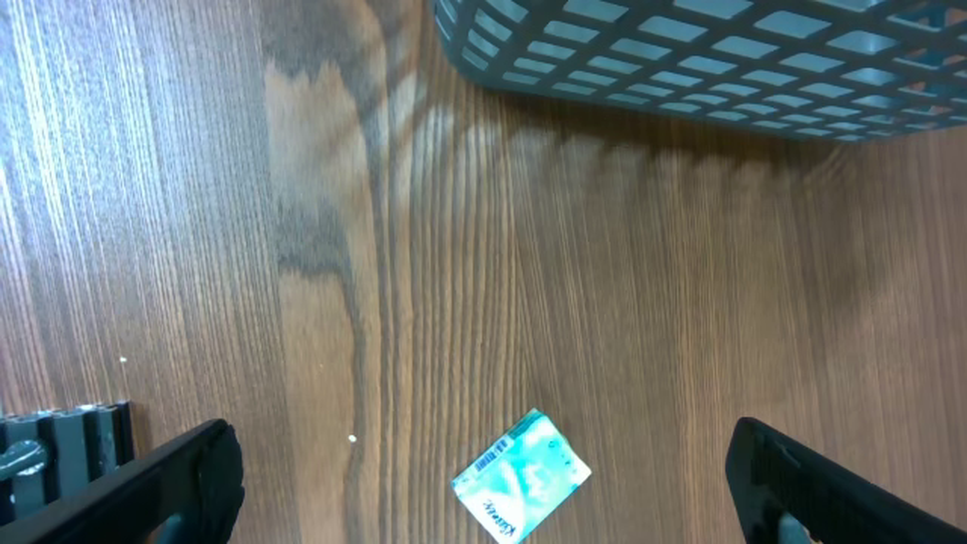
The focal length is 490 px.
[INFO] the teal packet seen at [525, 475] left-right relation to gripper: right
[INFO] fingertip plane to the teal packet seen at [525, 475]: 0.149 metres
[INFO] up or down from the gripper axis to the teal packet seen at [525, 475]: down
